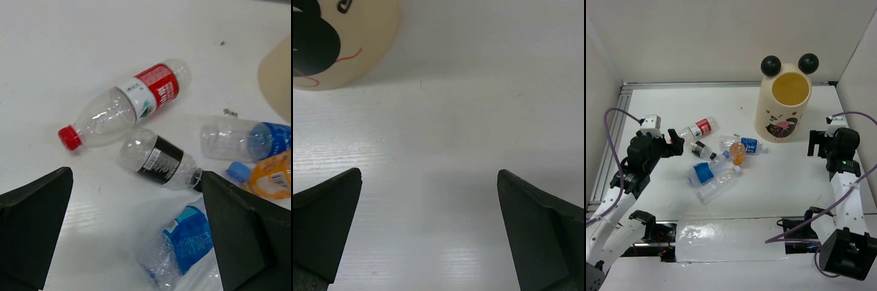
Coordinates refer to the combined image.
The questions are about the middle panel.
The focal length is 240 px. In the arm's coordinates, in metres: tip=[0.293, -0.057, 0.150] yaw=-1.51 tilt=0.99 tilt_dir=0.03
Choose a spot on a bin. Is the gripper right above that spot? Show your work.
Bin: pixel (317, 42)
Going straight down, the gripper lands at: (429, 172)
Gap right in the picture ≈ -0.092 m
Gap up in the picture ≈ 0.106 m
Picture right, in the arm's axes = (cos(yaw), sin(yaw)) = (cos(-1.51), sin(-1.51)) = (0.061, -0.998)
Picture up, in the arm's axes = (-sin(yaw), cos(yaw)) = (0.998, 0.061)
Move = gap right * picture right + gap up * picture up = -0.092 * (0.061, -0.998) + 0.106 * (0.998, 0.061) = (0.100, 0.098) m
New position = tip + move = (0.293, -0.057) + (0.100, 0.098) = (0.393, 0.041) m
Length of the move = sqrt(0.100^2 + 0.098^2) = 0.140 m
Lined up (within 0.02 m)? 0.140 >= 0.02, so no
